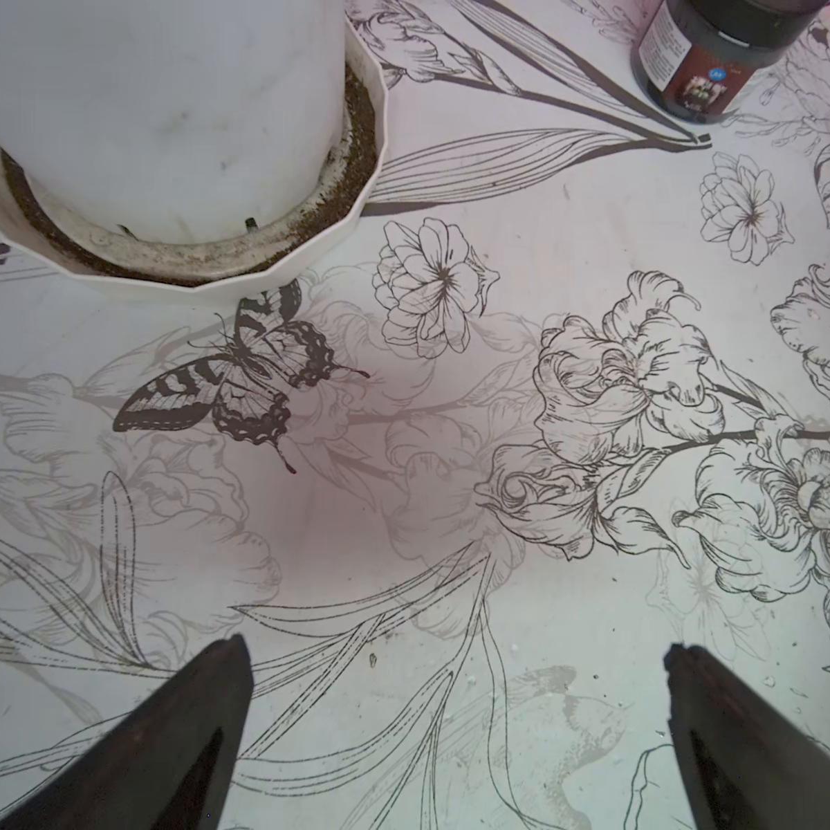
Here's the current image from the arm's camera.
Q1. What's the hand-relative offset to the black jar @ (705,44)?
A. 118 mm right, 133 mm down and 213 mm forward
B. 118 mm left, 133 mm up and 213 mm forward
C. 118 mm left, 133 mm down and 213 mm forward
D. 118 mm right, 133 mm up and 213 mm forward
A1. D.

Q2. How far does the TCP still need to travel forward to reach the level of the white pot @ (166,111)?
A. 29 mm
B. 92 mm
C. 51 mm
A2. B.

Q3. What two moves in the plane perpendicular to the gripper's axis would put the TCP in line with the white pot @ (166,111)?
A. 85 mm left and 99 mm up
B. 85 mm left and 99 mm down
C. 85 mm right and 99 mm up
D. 85 mm right and 99 mm down
A3. A.

